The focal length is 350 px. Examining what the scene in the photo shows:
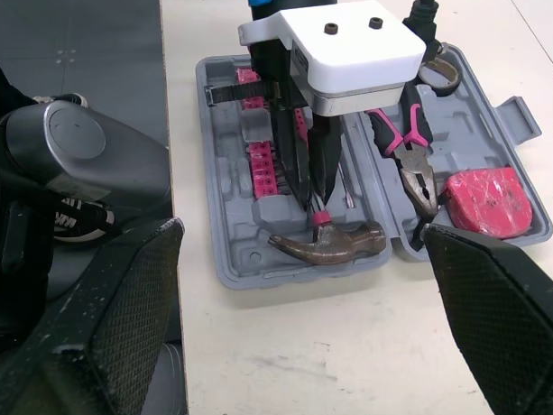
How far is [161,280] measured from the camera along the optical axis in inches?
3.35

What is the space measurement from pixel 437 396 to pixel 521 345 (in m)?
0.194

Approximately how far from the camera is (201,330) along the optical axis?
0.226 m

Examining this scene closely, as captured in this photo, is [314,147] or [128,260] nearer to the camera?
[128,260]

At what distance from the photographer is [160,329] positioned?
0.082 m

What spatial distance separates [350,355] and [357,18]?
194mm

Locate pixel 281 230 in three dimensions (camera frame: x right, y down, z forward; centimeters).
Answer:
(0.4, 1.7, 24.9)

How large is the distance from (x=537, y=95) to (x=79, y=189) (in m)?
0.471

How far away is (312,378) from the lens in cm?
22.1

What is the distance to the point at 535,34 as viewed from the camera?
14.81 inches

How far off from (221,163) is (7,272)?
0.685ft

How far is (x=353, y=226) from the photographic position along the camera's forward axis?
0.834ft

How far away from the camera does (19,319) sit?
0.311 m

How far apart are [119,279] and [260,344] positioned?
0.180 metres

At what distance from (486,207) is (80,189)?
0.378 meters

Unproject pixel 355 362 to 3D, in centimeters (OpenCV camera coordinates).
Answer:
(5.2, 10.1, 22.6)

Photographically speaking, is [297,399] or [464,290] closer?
[464,290]

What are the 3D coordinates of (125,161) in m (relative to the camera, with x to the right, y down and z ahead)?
(-0.168, -0.051, 0.390)

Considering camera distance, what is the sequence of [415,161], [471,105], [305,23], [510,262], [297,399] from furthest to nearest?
1. [471,105]
2. [415,161]
3. [297,399]
4. [305,23]
5. [510,262]

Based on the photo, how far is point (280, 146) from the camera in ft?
0.782

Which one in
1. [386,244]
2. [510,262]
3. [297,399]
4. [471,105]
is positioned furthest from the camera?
[471,105]

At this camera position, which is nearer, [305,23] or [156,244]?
[156,244]

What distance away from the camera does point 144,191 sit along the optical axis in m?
0.416
